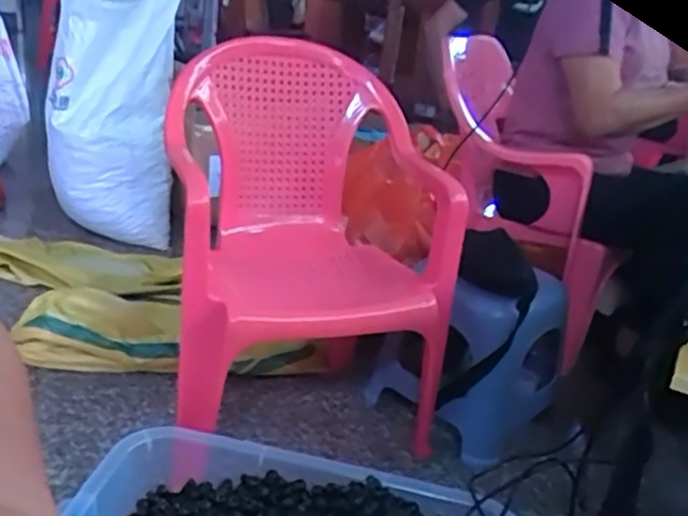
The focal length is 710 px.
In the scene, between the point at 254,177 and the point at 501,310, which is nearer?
the point at 501,310

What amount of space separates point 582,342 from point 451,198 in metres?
0.813

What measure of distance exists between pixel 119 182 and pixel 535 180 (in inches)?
48.83

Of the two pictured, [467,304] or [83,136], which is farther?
[83,136]

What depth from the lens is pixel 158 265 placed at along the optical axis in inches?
79.27

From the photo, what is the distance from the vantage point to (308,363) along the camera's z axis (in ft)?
5.103

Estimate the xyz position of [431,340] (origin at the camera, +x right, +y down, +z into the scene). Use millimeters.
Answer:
(156, 147, 1267)

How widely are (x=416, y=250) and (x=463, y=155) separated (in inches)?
15.95

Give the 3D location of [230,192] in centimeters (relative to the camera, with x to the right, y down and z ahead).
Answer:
(-22.2, -12.7, 138.4)

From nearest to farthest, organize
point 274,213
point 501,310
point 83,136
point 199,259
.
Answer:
point 199,259 < point 501,310 < point 274,213 < point 83,136

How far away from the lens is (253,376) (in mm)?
1530

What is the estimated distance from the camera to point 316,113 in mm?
1477

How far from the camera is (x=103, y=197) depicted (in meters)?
2.155

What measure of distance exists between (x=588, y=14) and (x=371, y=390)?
121.3 cm

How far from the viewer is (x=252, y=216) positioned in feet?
4.555

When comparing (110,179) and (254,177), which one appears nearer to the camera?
(254,177)

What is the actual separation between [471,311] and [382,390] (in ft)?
0.904

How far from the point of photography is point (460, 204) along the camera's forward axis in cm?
129.7

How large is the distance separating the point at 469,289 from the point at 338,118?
454 mm

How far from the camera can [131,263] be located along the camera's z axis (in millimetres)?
1969

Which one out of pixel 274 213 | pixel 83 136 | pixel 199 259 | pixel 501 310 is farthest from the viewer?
pixel 83 136

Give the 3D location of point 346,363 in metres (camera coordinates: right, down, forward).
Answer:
(0.006, 0.235, 1.580)

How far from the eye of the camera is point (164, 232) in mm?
2261
